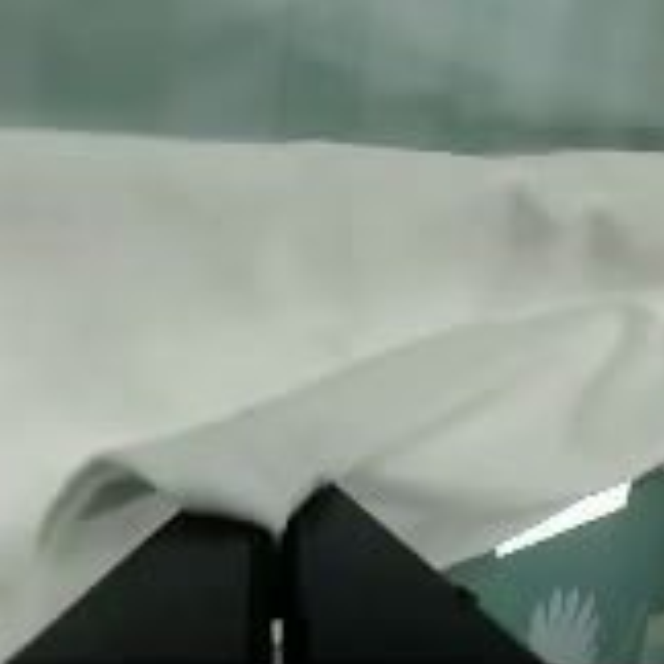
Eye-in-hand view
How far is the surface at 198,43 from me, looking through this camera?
25.4 cm
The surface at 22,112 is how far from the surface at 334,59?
10.6 cm
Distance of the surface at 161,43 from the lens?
24.6 cm
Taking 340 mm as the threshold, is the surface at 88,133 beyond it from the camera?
no
